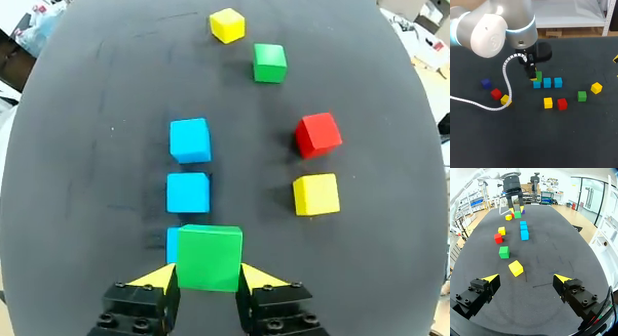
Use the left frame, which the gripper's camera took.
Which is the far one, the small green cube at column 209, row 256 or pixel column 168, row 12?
The farther one is pixel column 168, row 12.
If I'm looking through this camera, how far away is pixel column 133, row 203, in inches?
Roughly 7.7in.
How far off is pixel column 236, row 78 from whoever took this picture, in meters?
Depth: 0.222m.
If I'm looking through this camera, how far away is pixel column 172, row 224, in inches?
7.5in, roughly.
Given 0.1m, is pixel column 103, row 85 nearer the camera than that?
nope
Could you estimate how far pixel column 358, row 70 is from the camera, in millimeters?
Maybe 222mm.
